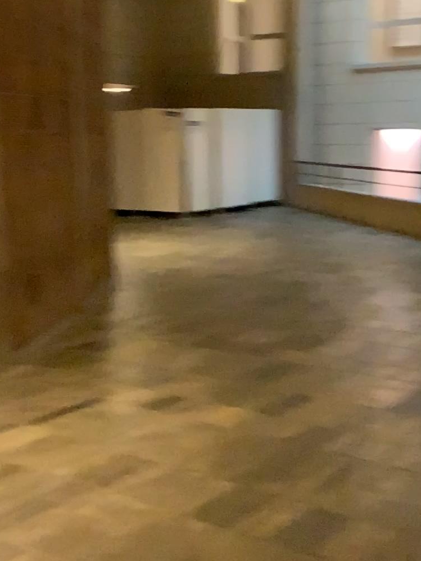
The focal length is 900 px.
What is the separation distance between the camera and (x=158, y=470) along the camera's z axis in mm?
4106

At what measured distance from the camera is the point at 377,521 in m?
3.57

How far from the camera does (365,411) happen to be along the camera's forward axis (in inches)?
193

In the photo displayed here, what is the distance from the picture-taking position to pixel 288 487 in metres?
3.91

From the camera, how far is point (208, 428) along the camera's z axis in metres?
4.67

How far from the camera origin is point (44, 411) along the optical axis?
193 inches
